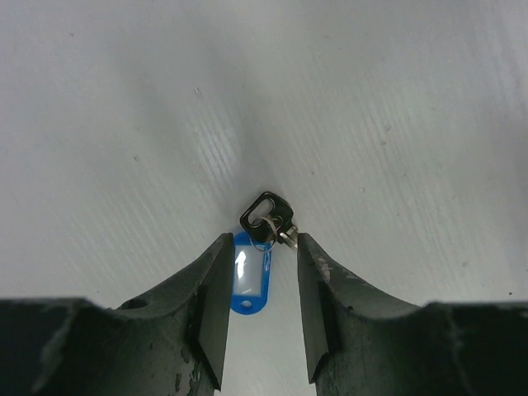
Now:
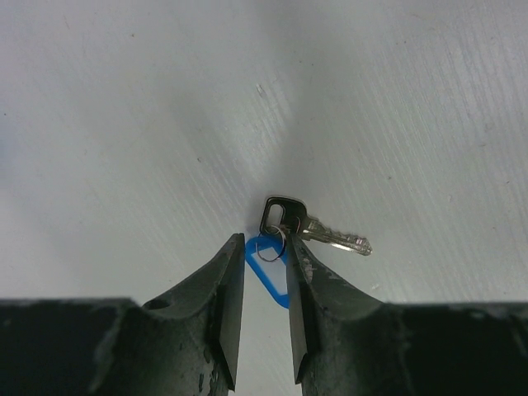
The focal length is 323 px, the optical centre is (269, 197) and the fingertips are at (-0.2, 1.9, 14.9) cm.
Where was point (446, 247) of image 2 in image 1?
[363, 234]
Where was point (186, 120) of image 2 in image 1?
[124, 120]
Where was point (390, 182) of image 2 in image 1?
[314, 177]
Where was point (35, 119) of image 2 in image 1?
out of view
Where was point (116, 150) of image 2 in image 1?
[45, 149]
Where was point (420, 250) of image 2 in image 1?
[342, 239]
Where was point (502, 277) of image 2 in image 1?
[407, 259]
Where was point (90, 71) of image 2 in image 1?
[20, 66]
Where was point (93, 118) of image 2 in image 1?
[20, 115]
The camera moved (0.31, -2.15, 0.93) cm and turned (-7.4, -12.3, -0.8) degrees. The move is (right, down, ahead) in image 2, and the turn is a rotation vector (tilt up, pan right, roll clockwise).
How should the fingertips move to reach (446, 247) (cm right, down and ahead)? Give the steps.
Match in image 1: (363, 234)
Lens distortion: small
Corrected for the turn = (363, 234) rotated by (7.4, 12.3, 0.8) degrees = (443, 195)
Parallax in y = 195 − 247 = -52 px
Pixels from centre = 195 − 197 = -2 px
Depth = (focal length × move down − pixels from centre × move ahead) / parallax = (323 × (-2.15) − (-2) × 0.93) / (-52) = (-694.45 − (-1.86)) / (-52) = -692.59 / (-52) = 13.3 cm
Right of the camera = (x − centre x) × depth / focal length = (446 − 269) × 13.3 / 323 = 7.3 cm
Down from the camera = (y − centre y) × depth / focal length = (247 − 197) × 13.3 / 323 = 2.1 cm
From the fingertips = (right, down, depth) − fingertips = (7.3, 2.1, 13.3) − (-0.2, 1.9, 14.9) = (7.5, 0.2, -1.6) cm
Between the fingers? no
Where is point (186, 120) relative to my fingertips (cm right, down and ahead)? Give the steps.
Match in image 1: (124, 120)
Lens distortion: small
Corrected for the turn = (124, 120) rotated by (7.4, 12.3, 0.8) degrees = (199, 80)
Parallax in y = 80 − 120 = -40 px
Pixels from centre = 80 − 197 = -117 px
Depth = (focal length × move down − pixels from centre × move ahead) / parallax = (323 × (-2.15) − (-117) × 0.93) / (-40) = (-694.45 − (-108.81)) / (-40) = -585.64 / (-40) = 14.6 cm
Right of the camera = (x − centre x) × depth / focal length = (186 − 269) × 14.6 / 323 = -3.8 cm
Down from the camera = (y − centre y) × depth / focal length = (120 − 197) × 14.6 / 323 = -3.5 cm
From the fingertips = (right, down, depth) − fingertips = (-3.8, -3.5, 14.6) − (-0.2, 1.9, 14.9) = (-3.6, -5.4, -0.3) cm
Between the fingers? no
